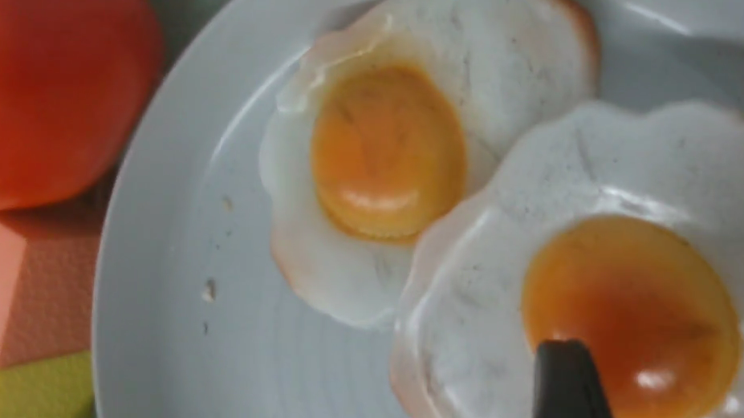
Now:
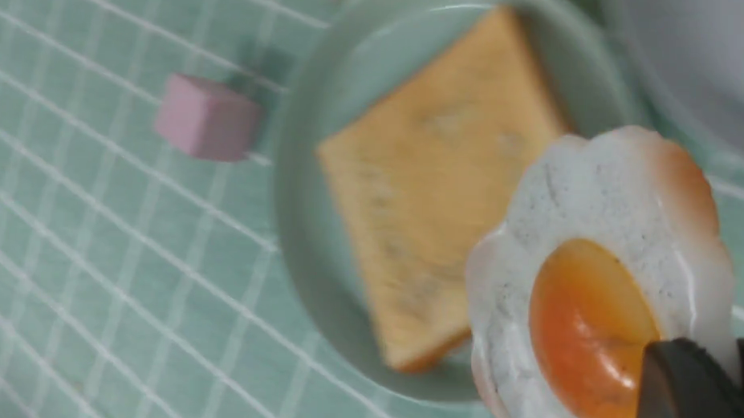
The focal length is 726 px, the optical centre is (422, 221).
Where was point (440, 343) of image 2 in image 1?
out of view
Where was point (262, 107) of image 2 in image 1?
out of view
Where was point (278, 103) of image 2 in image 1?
out of view
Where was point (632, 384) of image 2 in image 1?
moved
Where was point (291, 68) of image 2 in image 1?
out of view
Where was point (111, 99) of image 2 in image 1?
out of view
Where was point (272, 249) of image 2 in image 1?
out of view
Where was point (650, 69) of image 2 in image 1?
out of view
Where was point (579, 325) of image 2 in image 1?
moved
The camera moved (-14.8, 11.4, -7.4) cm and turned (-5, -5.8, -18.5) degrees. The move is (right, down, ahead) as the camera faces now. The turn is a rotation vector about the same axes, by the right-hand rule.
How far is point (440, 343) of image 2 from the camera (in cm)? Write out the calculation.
Match in image 1: out of view, so can't triangulate
Depth ≈ 29.3 cm
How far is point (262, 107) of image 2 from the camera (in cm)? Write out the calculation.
Match in image 1: out of view, so can't triangulate
Depth ≈ 40.7 cm
